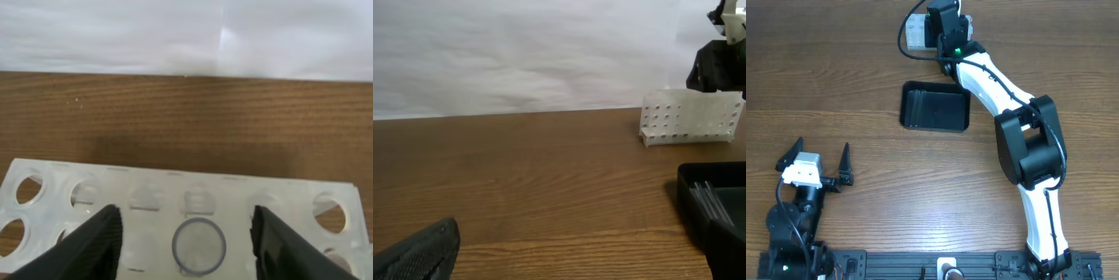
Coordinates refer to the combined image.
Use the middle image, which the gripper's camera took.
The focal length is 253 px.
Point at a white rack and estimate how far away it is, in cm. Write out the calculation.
Location: (689, 119)
Endpoints: (640, 118), (740, 114)
Size in the image = sqrt((740 - 640)^2 + (118 - 114)^2) = 100 px
Physical size ≈ 18.9 cm
Depth = focal length * physical size / size in the image = 253 * 18.9 / 100 = 47.8 cm
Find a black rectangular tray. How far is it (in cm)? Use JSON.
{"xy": [686, 185], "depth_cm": 32.3}
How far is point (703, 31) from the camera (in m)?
0.578
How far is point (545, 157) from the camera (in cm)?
45.6
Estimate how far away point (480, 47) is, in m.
0.549
